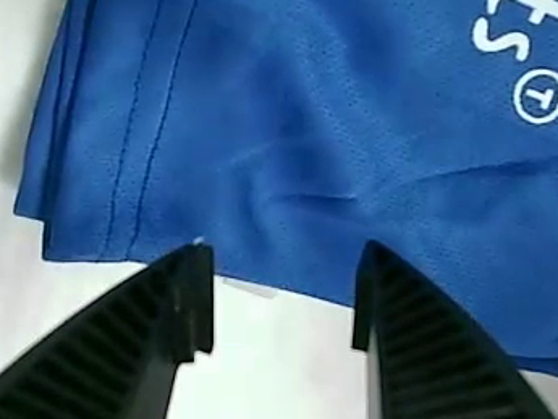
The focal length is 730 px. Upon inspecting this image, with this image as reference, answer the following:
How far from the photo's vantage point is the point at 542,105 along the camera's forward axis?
162 millimetres

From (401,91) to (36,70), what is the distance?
3.21 inches

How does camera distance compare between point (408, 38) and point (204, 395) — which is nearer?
point (408, 38)

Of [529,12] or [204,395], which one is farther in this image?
[204,395]

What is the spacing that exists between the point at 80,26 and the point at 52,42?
13 mm

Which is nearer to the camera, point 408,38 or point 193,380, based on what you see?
point 408,38

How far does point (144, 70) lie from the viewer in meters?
0.15

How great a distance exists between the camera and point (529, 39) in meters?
0.15

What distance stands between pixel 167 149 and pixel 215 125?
1.2cm

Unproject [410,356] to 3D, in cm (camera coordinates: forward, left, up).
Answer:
(10.5, -1.8, -2.1)

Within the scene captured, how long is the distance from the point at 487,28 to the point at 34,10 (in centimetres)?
9.7

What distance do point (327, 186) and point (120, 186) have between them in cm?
4.7

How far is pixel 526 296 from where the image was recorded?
17.8cm

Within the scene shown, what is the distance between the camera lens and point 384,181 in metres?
0.17

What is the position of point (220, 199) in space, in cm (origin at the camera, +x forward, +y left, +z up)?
(16.8, 1.3, 0.2)

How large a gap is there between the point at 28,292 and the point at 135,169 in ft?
0.17

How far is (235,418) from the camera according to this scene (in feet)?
0.70

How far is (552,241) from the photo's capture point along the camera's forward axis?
0.17m

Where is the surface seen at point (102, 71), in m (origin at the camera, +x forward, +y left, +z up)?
(0.152, 0.037, 0.029)

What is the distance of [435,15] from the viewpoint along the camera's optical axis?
15.2 cm

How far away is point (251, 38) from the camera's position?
0.498 feet
